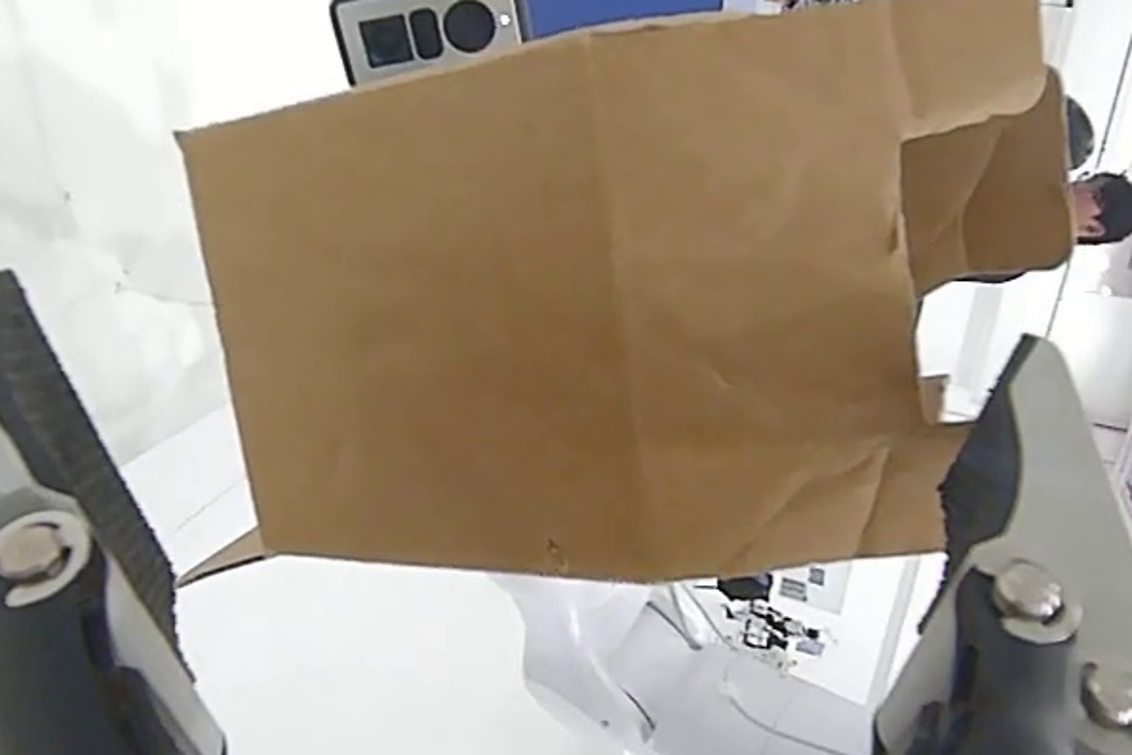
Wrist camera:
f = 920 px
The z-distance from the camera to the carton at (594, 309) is 13.2 cm.
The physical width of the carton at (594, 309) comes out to 8.1 cm.
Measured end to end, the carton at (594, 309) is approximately 14.9 cm.
